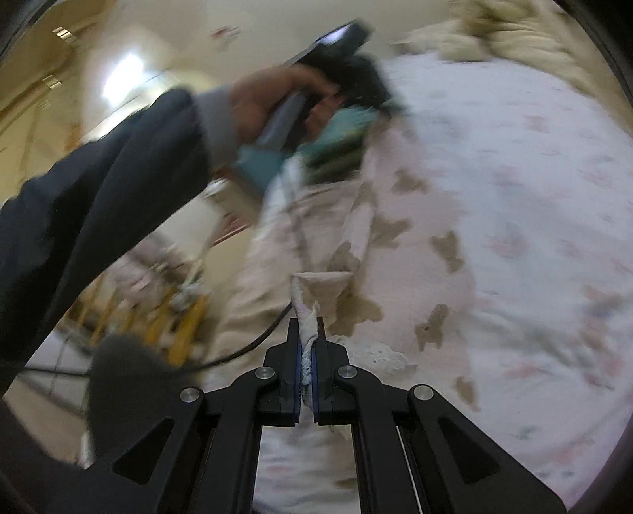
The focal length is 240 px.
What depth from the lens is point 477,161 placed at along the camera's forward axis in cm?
28.6

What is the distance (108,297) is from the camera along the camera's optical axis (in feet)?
4.84

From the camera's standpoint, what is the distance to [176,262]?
65.13 inches

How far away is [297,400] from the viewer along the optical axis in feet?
0.24

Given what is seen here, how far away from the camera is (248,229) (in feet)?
7.04

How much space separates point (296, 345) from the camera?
0.328 feet

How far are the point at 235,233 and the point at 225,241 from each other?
6.13 inches

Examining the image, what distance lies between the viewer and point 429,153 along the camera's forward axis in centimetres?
37.1

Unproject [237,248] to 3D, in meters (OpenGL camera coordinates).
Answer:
(-0.592, 0.126, -2.049)

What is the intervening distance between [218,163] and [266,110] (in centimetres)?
6.9

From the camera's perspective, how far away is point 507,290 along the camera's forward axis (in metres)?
0.18

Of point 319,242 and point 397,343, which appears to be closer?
point 397,343

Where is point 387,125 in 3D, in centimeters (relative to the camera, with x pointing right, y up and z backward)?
(18.2, 31.0, -46.7)

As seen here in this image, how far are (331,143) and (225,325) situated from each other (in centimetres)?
43.7

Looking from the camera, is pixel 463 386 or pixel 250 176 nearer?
pixel 463 386

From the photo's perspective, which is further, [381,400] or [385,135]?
[385,135]

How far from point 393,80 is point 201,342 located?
1.89m
